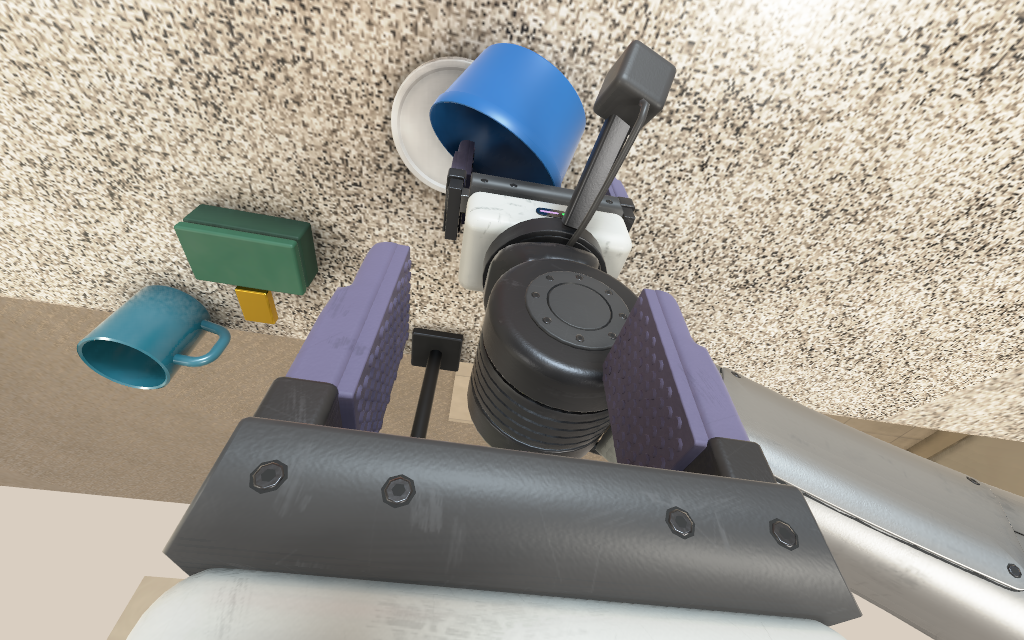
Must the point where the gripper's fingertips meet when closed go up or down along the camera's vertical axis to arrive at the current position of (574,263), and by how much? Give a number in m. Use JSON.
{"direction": "up", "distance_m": 0.024}

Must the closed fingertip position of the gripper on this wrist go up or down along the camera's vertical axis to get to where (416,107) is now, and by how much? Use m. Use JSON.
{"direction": "up", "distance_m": 0.161}

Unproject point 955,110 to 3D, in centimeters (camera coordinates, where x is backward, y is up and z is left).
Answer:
(-31.4, 16.0, -33.9)

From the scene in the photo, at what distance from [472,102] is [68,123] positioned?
36.0 centimetres

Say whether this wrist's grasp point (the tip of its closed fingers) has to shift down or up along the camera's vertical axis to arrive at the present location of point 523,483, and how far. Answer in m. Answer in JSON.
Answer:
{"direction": "down", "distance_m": 0.027}

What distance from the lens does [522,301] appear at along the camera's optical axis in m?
0.161

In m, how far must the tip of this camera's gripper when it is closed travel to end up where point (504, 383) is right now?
0.039

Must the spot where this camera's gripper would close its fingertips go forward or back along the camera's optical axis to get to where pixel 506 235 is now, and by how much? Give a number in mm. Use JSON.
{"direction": "forward", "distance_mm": 83}

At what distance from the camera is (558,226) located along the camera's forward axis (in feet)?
0.684

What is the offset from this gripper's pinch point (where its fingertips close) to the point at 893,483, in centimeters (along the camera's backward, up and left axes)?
(-2.0, -6.2, -13.9)

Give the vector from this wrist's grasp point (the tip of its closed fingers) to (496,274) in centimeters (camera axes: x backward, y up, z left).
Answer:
(-7.7, 2.1, 1.0)

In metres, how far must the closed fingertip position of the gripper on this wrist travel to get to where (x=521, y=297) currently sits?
0.032

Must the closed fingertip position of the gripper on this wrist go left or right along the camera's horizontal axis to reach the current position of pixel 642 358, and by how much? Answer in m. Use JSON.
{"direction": "right", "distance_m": 0.035}

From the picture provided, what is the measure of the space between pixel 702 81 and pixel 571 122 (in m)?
0.130

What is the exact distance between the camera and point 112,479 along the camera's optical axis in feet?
9.498

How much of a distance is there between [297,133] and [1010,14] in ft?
1.691

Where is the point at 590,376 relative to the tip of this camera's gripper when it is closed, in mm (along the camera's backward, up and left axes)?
(-11, -22, -25)

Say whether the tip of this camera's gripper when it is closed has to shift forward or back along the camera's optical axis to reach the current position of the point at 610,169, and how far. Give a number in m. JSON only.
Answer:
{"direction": "forward", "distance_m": 0.063}

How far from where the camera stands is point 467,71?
0.813 ft

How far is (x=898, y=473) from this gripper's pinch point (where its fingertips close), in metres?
0.158
